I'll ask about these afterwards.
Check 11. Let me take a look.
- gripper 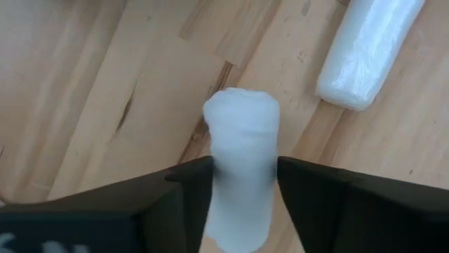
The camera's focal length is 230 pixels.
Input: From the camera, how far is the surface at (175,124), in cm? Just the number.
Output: 13.4
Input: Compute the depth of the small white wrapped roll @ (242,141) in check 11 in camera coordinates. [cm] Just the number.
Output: 11.2
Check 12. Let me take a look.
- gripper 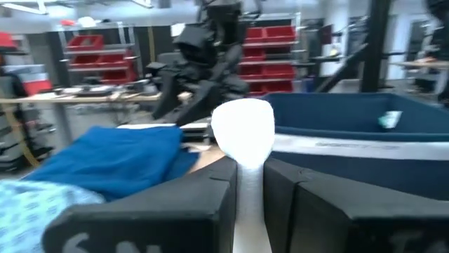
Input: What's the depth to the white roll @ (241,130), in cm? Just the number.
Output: 10.6
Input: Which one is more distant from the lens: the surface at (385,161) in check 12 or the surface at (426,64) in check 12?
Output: surface at (426,64) in check 12
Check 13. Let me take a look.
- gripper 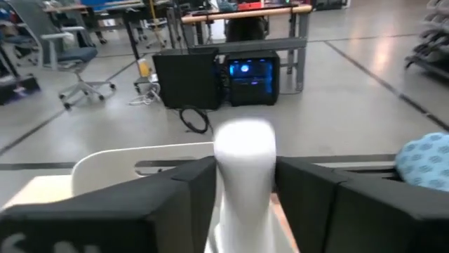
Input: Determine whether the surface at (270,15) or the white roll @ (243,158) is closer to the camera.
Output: white roll @ (243,158)
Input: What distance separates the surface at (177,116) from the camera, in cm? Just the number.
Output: 224.8
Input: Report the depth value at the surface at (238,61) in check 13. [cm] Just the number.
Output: 215.0
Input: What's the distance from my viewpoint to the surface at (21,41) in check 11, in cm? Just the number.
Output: 13.0
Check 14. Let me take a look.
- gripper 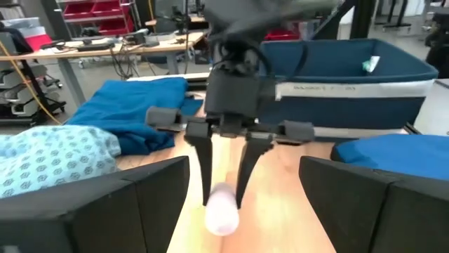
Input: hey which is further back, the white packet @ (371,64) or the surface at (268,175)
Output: white packet @ (371,64)
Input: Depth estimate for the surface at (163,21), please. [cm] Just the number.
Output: 248.9
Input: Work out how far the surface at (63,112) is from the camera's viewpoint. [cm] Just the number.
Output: 260.1
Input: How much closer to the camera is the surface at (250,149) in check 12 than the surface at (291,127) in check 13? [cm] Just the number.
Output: 176.0
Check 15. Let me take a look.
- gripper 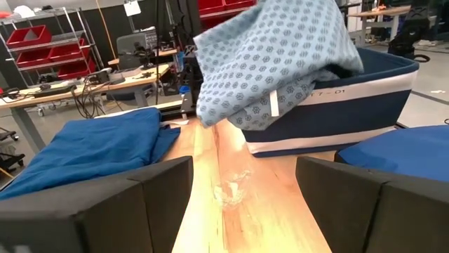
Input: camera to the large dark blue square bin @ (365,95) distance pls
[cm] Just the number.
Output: 32.5
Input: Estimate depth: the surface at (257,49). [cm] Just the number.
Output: 27.7
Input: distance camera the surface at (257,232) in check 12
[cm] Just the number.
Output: 10.5
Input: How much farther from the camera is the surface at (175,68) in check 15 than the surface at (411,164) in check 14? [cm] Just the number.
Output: 202.1
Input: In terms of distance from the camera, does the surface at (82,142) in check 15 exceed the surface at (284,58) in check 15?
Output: Yes.
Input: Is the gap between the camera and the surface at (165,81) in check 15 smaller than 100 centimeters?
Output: No.
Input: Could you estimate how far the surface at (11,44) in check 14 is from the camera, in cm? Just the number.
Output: 185.2
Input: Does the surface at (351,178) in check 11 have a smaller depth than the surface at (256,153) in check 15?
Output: Yes.
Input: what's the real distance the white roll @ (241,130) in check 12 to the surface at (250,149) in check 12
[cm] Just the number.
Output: 1.0
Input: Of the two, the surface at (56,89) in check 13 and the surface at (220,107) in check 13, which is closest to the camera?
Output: surface at (220,107) in check 13
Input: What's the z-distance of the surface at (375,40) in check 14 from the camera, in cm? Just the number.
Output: 52.3
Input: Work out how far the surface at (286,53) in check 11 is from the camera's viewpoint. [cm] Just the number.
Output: 12.7
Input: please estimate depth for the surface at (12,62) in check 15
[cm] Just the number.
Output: 336.4
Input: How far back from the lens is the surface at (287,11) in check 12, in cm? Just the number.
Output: 354.3
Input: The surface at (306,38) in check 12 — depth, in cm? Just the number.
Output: 348.9
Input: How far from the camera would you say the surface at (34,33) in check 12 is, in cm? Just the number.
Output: 364.4
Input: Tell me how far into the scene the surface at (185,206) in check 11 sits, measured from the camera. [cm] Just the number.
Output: 6.8
